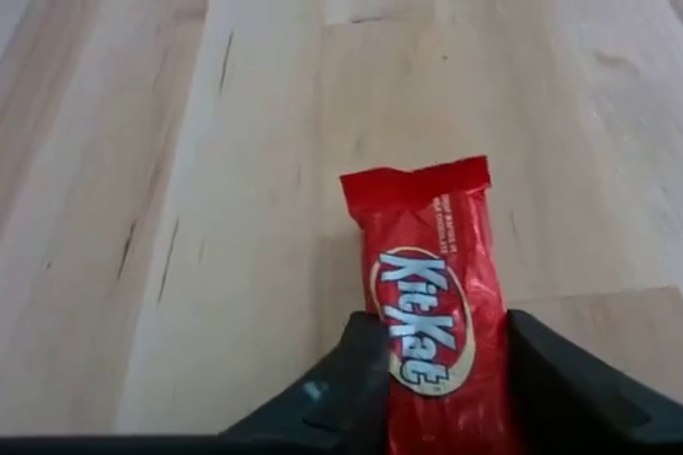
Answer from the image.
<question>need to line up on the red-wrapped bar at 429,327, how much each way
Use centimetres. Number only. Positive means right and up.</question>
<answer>[-0.7, 1.5]</answer>
